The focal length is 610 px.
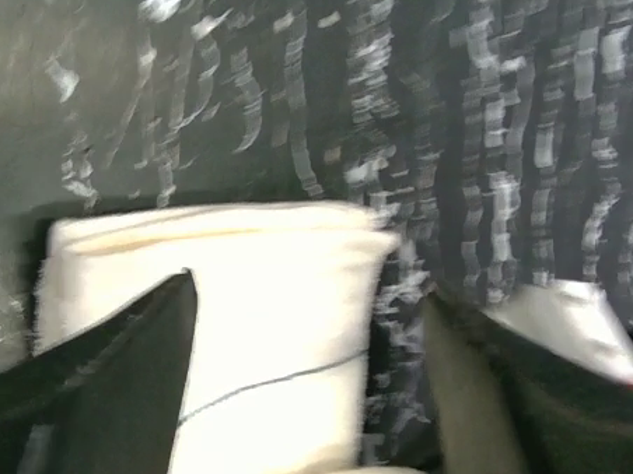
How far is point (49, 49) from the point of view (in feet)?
0.599

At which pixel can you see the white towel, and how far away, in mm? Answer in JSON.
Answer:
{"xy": [277, 318], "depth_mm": 255}

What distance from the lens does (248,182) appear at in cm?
24.6

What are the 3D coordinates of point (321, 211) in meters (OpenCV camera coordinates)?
(0.002, -0.011, 0.261)

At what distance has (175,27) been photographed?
21.0cm

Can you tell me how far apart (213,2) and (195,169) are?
0.062m

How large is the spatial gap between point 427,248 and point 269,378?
0.426 ft

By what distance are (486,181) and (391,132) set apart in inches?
3.94

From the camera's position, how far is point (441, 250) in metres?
0.353

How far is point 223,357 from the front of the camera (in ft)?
0.788

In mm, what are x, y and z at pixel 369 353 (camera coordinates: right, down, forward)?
(28, 61, 324)

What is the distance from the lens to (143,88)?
0.676 feet

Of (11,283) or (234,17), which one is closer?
(11,283)

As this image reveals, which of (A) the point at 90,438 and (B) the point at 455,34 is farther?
(B) the point at 455,34

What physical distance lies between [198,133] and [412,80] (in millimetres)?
129

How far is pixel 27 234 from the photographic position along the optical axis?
7.46 inches

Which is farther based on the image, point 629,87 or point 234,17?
point 629,87

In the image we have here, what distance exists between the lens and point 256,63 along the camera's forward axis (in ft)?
0.776
